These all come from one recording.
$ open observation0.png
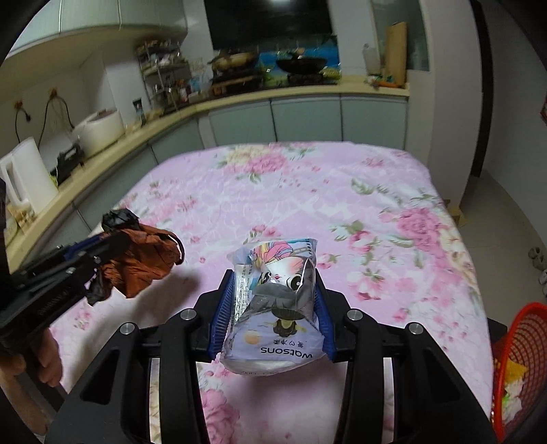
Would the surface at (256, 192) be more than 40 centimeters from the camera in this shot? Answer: No
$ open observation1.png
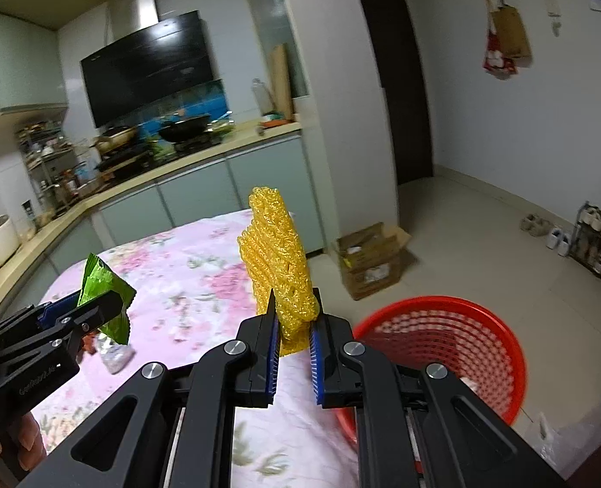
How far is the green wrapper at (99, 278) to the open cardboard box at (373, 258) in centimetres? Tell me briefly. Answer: My estimate is 108.3 centimeters.
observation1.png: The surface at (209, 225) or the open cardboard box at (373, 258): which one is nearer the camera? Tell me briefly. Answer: The closer one is the surface at (209, 225).
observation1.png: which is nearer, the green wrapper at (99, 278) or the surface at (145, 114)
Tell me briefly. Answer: The green wrapper at (99, 278) is in front.
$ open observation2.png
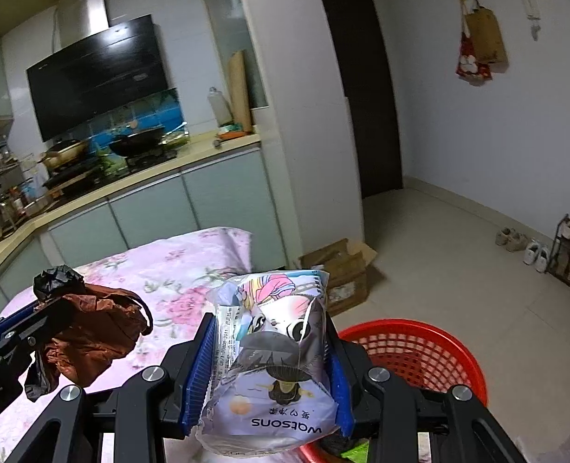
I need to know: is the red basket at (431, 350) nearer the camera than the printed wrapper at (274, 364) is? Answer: No
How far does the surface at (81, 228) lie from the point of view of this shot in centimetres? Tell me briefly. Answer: 108.2 centimeters or so.
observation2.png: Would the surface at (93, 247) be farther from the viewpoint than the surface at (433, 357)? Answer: Yes
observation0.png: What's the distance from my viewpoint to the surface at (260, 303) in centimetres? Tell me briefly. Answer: It's 9.0 centimeters away.
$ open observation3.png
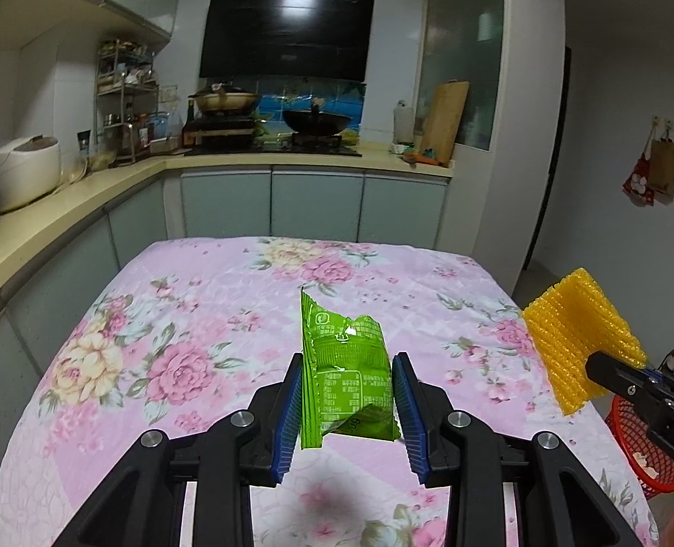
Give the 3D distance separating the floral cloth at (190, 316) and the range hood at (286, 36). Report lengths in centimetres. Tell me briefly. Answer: Around 147.5 centimeters.
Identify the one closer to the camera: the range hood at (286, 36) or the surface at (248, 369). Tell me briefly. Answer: Looks like the surface at (248, 369).
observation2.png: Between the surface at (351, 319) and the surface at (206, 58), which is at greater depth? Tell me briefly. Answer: It's the surface at (206, 58).
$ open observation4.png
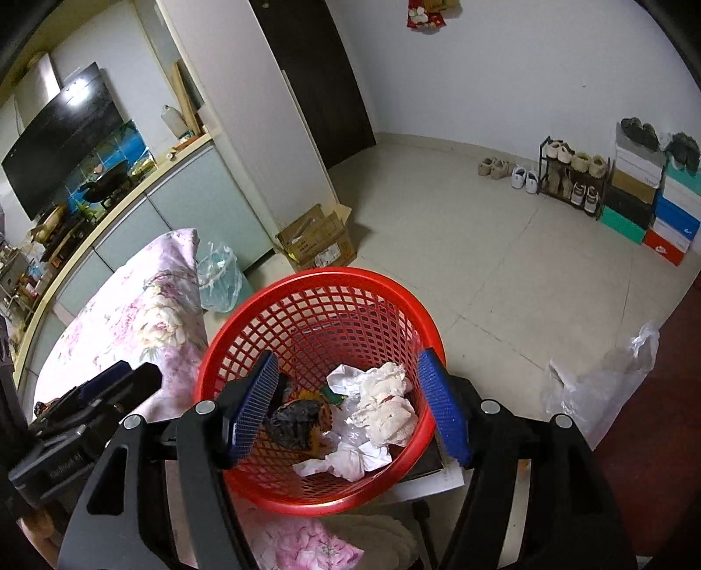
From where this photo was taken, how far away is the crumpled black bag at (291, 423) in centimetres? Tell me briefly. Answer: I'd estimate 21.9 centimeters.
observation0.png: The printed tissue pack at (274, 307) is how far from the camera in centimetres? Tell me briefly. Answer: The printed tissue pack at (274, 307) sits about 8.6 centimeters away.
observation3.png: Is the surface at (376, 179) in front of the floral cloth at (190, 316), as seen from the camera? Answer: No
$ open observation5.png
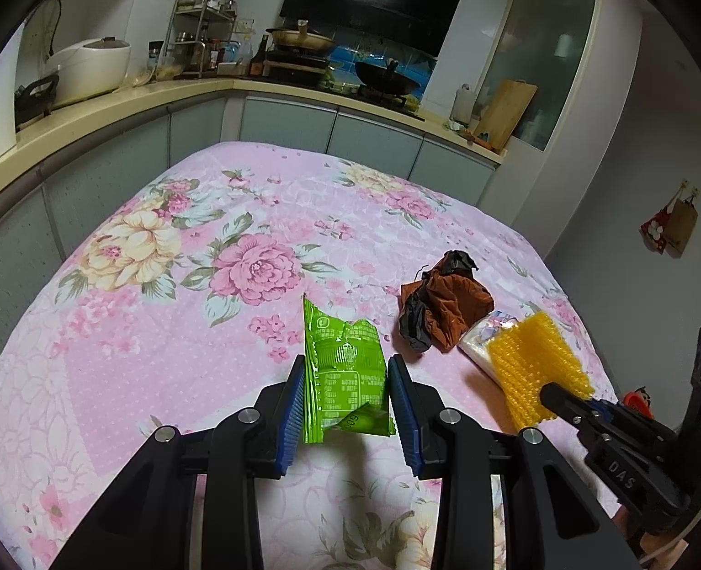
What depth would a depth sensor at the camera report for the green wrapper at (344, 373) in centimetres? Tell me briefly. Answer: Around 10.2 centimeters.
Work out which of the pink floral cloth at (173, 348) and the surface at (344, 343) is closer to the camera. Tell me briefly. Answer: Should be the surface at (344, 343).
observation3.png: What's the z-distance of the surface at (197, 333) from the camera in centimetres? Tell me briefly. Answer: Roughly 31.9 centimeters.
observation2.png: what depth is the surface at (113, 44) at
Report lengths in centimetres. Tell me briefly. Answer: 114.2 centimeters or so.
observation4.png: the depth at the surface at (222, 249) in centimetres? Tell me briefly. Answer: That's 118.4 centimeters.
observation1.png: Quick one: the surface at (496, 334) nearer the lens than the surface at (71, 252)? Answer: Yes
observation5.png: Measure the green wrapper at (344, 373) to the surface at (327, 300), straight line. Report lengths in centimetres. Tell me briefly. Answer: ~12.0 centimeters
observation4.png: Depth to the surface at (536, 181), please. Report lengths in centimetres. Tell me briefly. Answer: 112.7 centimeters, roughly.
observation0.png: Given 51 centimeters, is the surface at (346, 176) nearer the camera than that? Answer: Yes
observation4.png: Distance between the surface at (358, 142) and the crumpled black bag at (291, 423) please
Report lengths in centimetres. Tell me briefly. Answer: It comes to 233.6 centimeters.
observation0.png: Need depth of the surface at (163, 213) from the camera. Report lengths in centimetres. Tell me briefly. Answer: Its depth is about 33.0 centimeters.
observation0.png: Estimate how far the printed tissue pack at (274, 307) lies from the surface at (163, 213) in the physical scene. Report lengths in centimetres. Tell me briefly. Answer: Estimated: 31.3 centimeters.
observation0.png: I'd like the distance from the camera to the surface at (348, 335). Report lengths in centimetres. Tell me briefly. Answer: Depth: 6.7 centimeters.
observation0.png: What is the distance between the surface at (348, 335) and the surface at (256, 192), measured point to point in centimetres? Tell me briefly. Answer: Close to 27.9 centimeters.
